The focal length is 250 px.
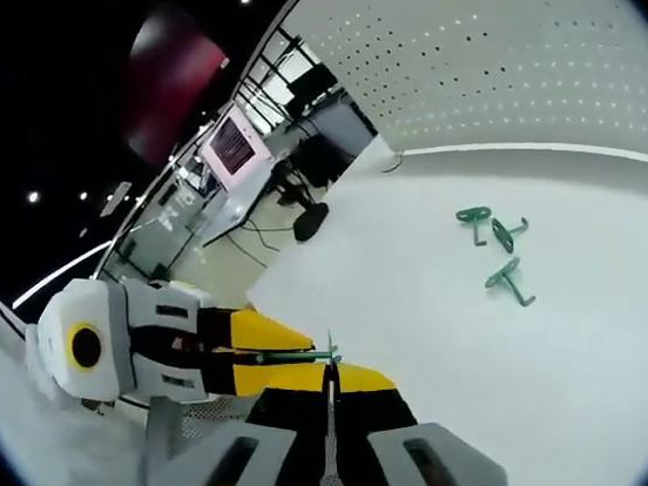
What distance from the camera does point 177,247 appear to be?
4.888 metres

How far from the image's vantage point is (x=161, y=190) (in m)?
4.758

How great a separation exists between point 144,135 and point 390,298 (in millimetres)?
938

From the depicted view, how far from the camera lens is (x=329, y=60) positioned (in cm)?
36.9

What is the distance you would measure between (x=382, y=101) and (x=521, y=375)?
0.451m

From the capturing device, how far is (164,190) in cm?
478.6

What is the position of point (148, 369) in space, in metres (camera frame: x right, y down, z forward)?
(-0.117, 0.082, 0.118)

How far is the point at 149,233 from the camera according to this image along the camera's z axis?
465.1 centimetres

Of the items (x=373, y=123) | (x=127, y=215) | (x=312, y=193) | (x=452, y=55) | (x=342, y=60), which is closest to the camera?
(x=452, y=55)

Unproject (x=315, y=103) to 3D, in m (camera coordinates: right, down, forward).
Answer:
(-0.112, -1.621, 2.570)

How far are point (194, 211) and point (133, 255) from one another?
1838mm

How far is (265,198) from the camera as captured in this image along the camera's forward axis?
4.113m

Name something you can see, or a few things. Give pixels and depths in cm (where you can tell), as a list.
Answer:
- hooks (504, 237): 20.5 cm
- monitor (234, 146): 75.2 cm
- plate (515, 52)

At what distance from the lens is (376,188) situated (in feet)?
1.530

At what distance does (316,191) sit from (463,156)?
2672mm

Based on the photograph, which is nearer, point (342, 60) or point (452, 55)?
point (452, 55)

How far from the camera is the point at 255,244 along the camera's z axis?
126.07 inches

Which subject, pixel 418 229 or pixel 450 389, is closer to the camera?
pixel 450 389
